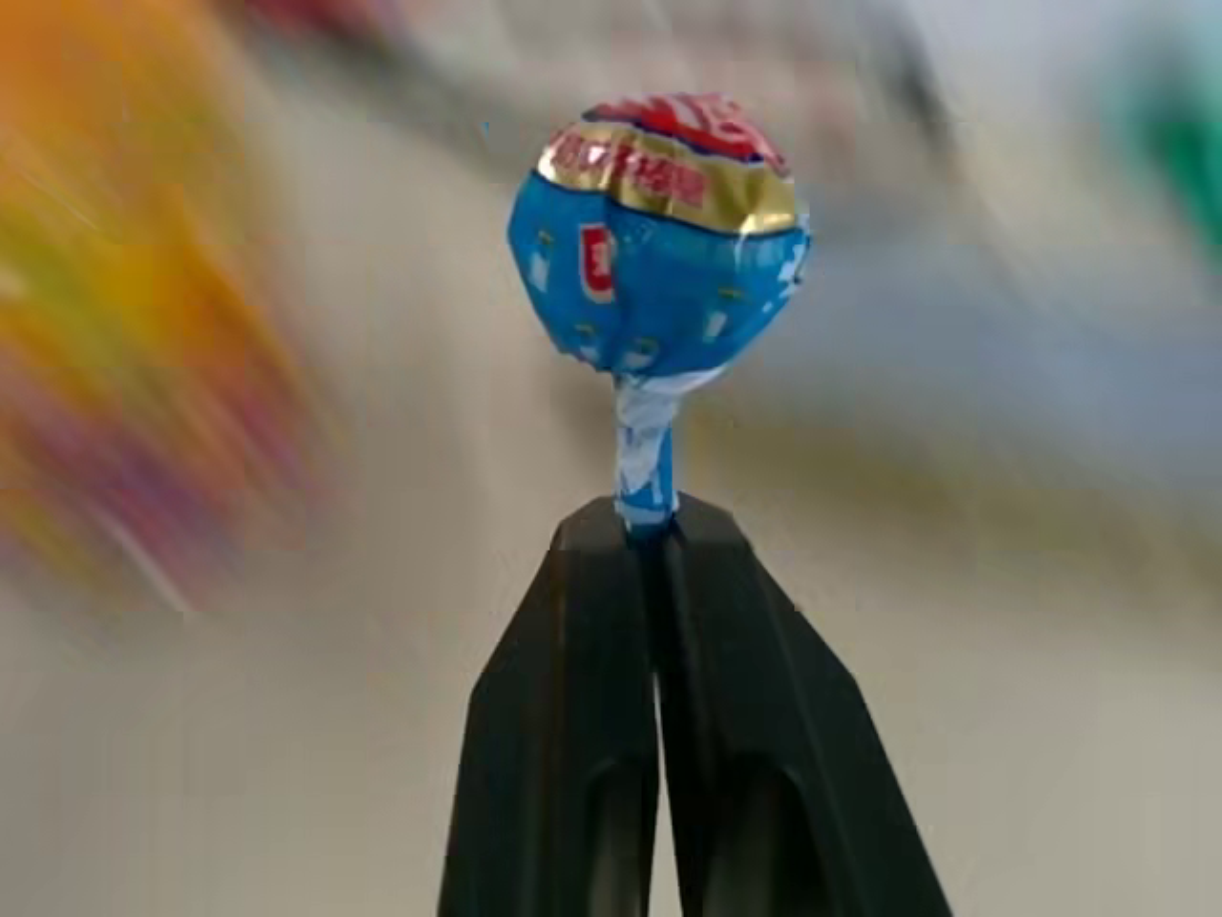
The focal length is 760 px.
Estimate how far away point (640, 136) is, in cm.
8.1
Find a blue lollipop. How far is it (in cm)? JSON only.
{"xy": [661, 239], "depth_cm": 7.7}
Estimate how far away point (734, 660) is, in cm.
6.6
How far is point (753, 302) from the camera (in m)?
0.080
